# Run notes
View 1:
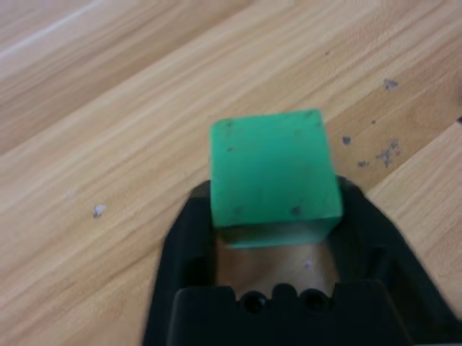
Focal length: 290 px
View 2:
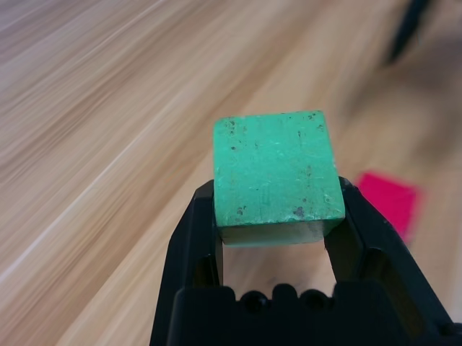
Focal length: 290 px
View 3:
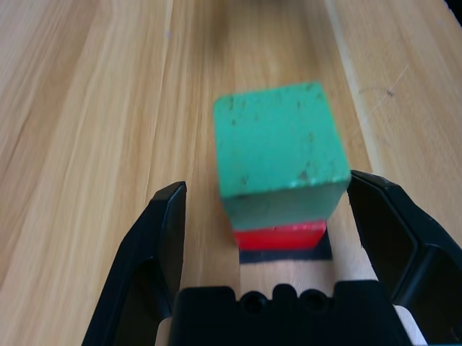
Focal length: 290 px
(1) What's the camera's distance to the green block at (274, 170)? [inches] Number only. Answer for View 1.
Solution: 3.6
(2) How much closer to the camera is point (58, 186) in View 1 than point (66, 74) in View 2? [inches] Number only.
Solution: 10.3
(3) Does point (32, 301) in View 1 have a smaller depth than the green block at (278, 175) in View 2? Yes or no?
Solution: no
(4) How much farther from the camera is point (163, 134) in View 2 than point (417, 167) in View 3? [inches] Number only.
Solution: 5.7
